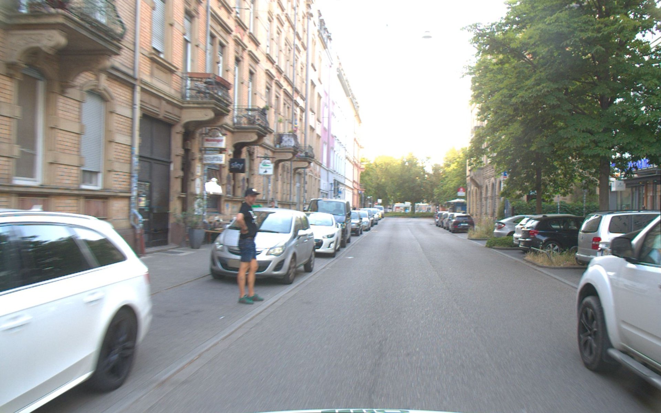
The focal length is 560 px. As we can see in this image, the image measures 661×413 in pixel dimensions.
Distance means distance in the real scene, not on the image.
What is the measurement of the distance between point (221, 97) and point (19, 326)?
1844 cm

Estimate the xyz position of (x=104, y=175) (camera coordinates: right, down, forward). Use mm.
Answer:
(-5578, -639, 13386)

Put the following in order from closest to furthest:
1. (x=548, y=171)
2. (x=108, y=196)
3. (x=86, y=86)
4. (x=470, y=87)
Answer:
(x=86, y=86) → (x=108, y=196) → (x=548, y=171) → (x=470, y=87)

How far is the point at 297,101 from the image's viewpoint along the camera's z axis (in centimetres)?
3696

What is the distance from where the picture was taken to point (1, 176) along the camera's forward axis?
9.66 m

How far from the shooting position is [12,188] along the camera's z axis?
32.2ft

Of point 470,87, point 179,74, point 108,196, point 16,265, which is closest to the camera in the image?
point 16,265

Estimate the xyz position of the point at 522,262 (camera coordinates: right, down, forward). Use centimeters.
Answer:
(616, 185, 1836)

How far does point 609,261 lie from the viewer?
568cm

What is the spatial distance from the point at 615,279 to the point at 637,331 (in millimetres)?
631

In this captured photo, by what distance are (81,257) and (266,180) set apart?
85.9 feet

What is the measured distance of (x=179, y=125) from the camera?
1761 centimetres

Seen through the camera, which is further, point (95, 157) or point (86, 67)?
point (95, 157)

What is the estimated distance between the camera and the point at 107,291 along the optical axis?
4360 millimetres

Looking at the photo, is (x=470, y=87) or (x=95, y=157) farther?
(x=470, y=87)

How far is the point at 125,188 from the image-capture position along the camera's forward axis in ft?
46.4

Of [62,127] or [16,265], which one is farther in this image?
[62,127]

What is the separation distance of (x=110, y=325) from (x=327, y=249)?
45.6 ft

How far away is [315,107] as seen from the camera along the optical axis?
4484 centimetres

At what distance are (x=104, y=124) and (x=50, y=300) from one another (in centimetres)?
1067

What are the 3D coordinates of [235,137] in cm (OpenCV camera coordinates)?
(-421, -263, 2330)

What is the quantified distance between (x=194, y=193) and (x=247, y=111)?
5.58 metres

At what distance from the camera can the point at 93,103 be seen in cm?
1287
